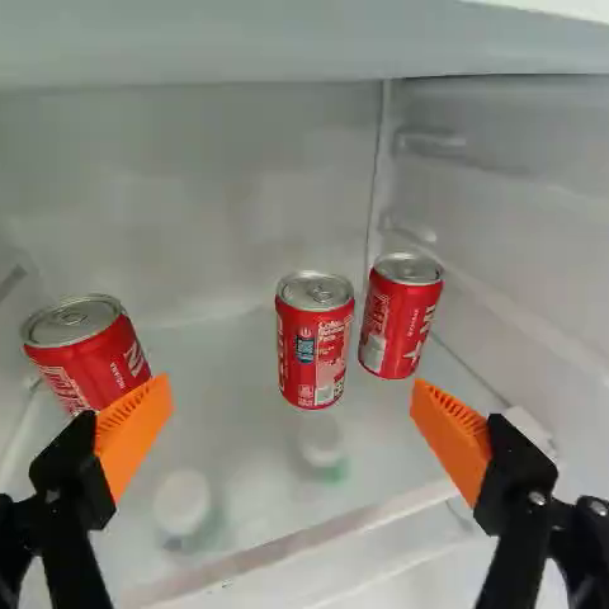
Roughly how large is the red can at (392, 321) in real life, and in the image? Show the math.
Physical size ≈ 10.9 cm
Edges: (376, 374), (414, 254)
Apparent size = √((414 - 376)² + (374 - 254)²) = 126 px
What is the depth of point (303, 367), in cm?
22.4
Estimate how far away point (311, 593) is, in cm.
28.6
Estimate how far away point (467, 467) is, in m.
0.126
